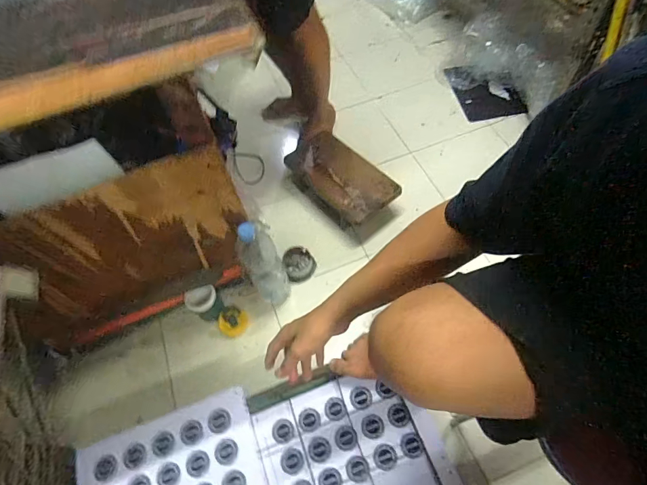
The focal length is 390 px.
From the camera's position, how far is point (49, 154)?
565 mm

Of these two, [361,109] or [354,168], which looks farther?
[361,109]

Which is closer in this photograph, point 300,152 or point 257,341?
point 257,341

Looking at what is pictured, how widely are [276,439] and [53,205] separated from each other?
0.575 m

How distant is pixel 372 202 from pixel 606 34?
70.9 cm

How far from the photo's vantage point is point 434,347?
1.098 feet

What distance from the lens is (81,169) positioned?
1.969ft

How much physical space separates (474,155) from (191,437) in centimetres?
114.2

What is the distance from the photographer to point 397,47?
1610mm

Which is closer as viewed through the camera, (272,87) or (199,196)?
(199,196)

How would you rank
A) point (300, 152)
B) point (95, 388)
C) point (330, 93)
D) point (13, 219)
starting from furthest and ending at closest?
1. point (330, 93)
2. point (300, 152)
3. point (95, 388)
4. point (13, 219)

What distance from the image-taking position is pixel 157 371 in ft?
3.174

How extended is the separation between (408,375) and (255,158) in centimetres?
116.2

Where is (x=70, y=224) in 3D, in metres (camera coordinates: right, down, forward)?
(-0.433, -0.031, 0.662)

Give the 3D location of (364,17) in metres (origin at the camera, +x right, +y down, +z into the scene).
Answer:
(0.187, -1.013, 1.742)

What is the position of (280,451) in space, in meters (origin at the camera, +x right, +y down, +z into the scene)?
(-0.081, 0.401, 0.738)

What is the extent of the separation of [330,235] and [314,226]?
0.056 m

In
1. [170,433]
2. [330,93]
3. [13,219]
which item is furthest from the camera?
[330,93]

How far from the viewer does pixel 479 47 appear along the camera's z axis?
1411mm

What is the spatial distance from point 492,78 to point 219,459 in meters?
1.465

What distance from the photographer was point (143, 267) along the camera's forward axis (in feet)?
2.726

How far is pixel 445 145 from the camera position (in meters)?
1.338

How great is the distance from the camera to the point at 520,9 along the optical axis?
1380 millimetres
